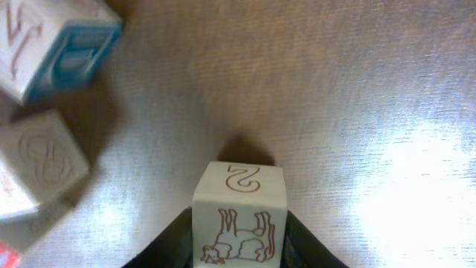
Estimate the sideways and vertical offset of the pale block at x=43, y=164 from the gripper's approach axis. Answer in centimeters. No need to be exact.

Aligning the claw with the pale block at x=43, y=164 in the tool frame takes 7 cm to the left and 2 cm up.

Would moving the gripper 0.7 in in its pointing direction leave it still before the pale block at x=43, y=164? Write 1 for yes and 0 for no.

0

